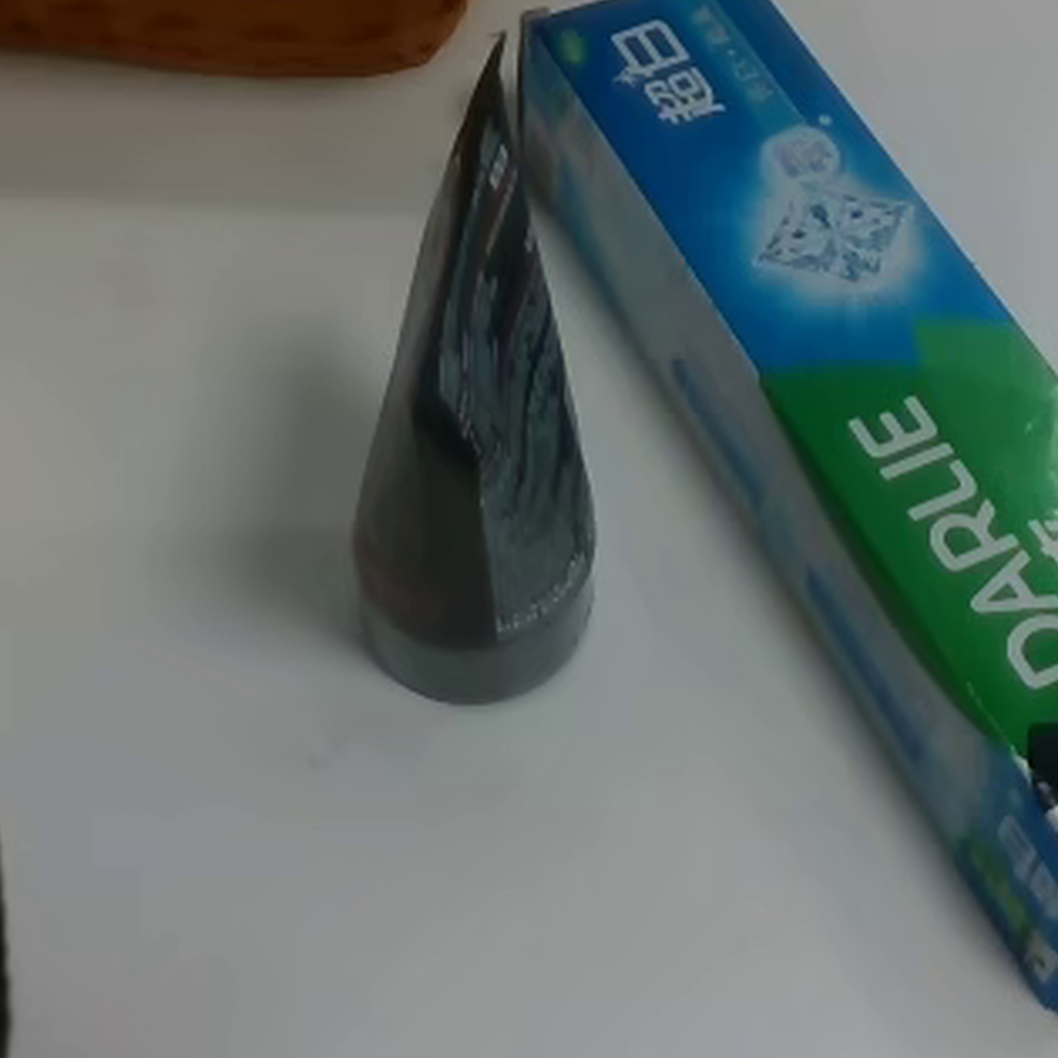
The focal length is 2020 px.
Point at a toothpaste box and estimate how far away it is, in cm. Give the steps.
Position in the image: (982, 569)
Opposite edges: (766, 543), (1033, 345)
Apparent size = √((1033 - 766)² + (543 - 345)²) = 332 px
True size ≈ 6.8 cm
Distance = focal length × true size / apparent size = 2020 × 6.8 / 332 = 41.4 cm
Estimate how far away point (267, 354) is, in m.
0.458
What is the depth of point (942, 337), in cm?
41.3
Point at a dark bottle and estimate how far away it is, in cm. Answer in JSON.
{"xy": [475, 535], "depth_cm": 35.0}
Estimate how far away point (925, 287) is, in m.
0.421
